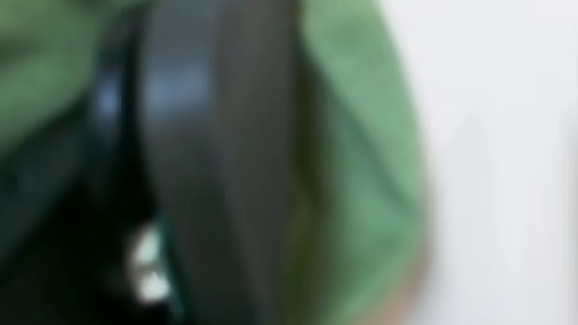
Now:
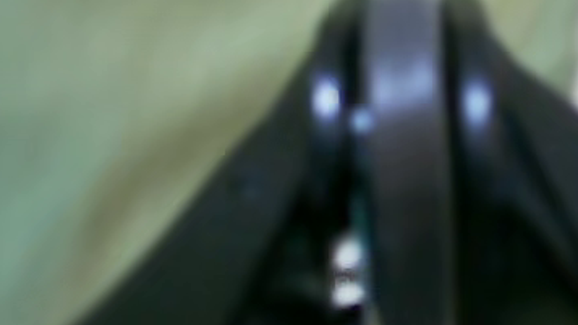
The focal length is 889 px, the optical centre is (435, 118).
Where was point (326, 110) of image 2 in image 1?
on the gripper
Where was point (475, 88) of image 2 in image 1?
on the gripper
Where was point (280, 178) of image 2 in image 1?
on the gripper
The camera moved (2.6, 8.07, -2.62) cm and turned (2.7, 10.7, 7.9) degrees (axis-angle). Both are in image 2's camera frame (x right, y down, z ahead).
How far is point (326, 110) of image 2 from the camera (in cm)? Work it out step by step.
In image 1: it moves with the camera, so can't triangulate
Depth: about 9.4 cm
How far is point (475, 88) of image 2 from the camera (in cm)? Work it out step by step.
In image 1: it moves with the camera, so can't triangulate
Depth: about 9.5 cm
